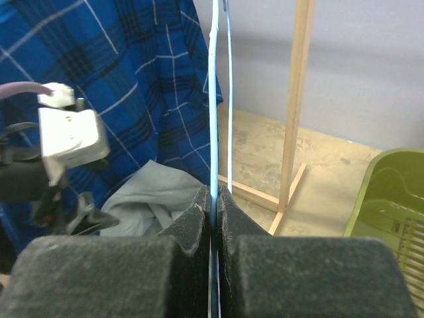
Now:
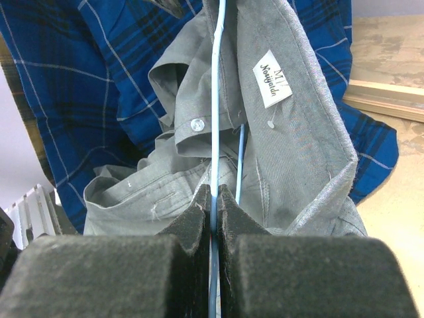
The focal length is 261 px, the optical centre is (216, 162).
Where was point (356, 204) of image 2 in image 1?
hidden
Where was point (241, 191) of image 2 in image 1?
hidden
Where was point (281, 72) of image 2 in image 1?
hidden
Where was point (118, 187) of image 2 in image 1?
hidden
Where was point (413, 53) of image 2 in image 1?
[252, 148]
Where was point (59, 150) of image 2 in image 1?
hidden
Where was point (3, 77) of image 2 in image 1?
out of view
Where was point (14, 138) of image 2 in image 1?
out of view
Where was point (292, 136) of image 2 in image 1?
hidden
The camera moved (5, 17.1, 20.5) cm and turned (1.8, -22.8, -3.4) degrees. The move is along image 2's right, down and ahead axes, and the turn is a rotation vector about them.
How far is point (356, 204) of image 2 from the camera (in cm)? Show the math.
In image 1: hidden, so can't triangulate
Depth ≈ 28.5 cm
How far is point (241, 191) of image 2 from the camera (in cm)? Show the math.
In image 1: hidden, so can't triangulate
Depth ≈ 22.9 cm
